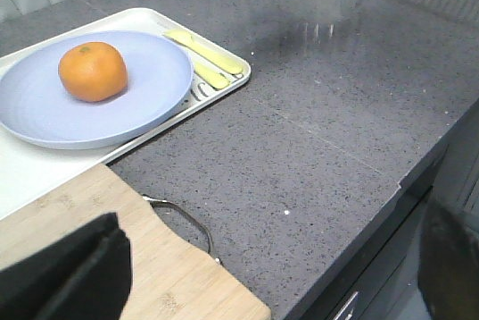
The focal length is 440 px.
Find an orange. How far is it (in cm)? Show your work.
Pixel: (92, 69)
Opposite edges: (64, 86), (121, 57)
Span in the image = √((121 - 64)² + (86 - 57)²) = 64 px
True span ≈ 7.1 cm
Distance = focal length × true span / span in the image = 440 × 7.1 / 64 = 48.8 cm
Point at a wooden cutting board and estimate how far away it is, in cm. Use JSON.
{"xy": [189, 319], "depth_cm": 33.3}
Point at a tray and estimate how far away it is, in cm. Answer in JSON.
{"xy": [32, 170], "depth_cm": 45.6}
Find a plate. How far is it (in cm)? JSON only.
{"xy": [40, 113], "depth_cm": 52.0}
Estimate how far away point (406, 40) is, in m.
0.665
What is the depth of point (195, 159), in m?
0.476
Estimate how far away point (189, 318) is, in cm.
33.4
